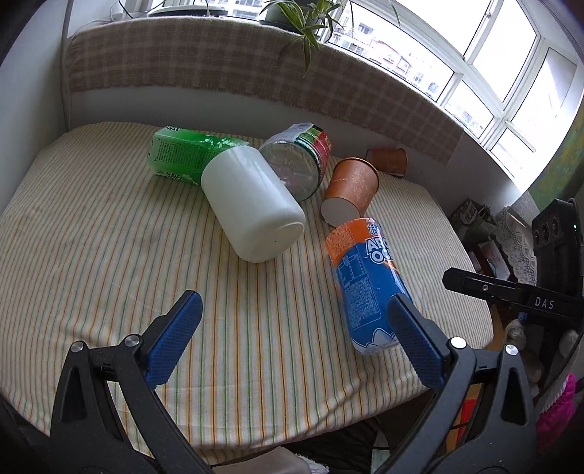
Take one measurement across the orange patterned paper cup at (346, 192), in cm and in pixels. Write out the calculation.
True size ≈ 5.9 cm
Opposite edges: (327, 186), (371, 201)
Size in pixels = √((371 - 327)² + (201 - 186)²) = 46 px
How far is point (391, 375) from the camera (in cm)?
18.4
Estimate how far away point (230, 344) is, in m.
0.161
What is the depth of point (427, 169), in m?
0.527
